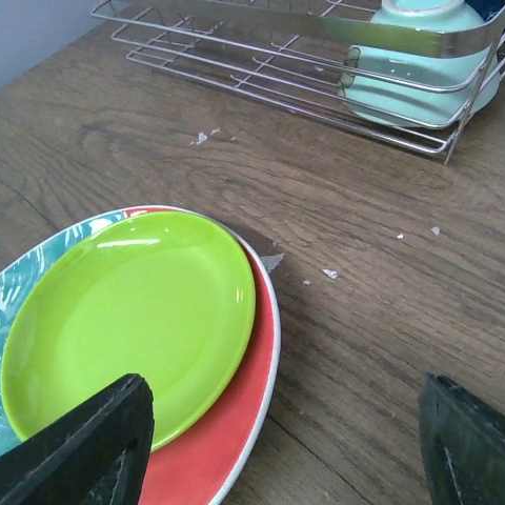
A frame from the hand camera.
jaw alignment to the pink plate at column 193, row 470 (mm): left 41 and down 95
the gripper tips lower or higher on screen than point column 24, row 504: higher
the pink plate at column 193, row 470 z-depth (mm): 183
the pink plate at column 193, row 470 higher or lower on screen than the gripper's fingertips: lower
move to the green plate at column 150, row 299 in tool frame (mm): left 82, down 61 and forward 143
